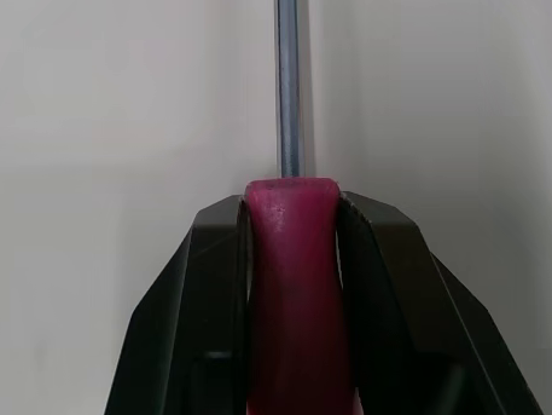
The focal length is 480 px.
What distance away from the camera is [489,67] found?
117 millimetres

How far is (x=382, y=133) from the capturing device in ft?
0.358

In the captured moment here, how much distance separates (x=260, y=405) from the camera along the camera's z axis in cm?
7.9

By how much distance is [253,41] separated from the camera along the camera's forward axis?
0.111m

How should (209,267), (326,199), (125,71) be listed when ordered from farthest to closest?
(125,71)
(326,199)
(209,267)

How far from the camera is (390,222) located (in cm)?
7.6

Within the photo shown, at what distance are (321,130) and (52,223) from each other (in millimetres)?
63

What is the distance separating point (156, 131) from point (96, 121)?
1.5cm

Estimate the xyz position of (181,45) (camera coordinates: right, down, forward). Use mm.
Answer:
(-22, -39, 111)

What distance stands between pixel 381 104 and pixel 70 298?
3.18 inches

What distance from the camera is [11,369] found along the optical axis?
9.9cm

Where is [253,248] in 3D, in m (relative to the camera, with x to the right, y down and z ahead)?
(-0.004, 0.007, 0.087)

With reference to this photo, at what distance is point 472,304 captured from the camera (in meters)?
0.067

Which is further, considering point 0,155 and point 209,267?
point 0,155

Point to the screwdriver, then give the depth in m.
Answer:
(286,126), 0.106 m

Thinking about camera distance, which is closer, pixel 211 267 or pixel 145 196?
pixel 211 267

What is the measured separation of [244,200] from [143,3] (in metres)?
0.059

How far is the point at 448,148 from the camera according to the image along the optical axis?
0.110 metres
